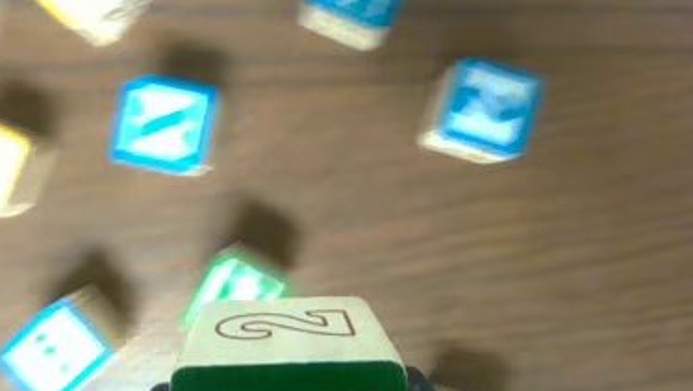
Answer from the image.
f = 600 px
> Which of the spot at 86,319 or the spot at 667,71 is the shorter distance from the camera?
The spot at 86,319.
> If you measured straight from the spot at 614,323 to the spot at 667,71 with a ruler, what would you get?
10.4cm.
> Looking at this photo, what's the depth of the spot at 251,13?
24.5cm.
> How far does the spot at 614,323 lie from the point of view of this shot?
25.8cm.
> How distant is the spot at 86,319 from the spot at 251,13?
13.8cm.
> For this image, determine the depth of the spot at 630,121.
25.9cm.
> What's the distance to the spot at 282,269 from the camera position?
24.6cm.
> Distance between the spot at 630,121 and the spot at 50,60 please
23.9cm.
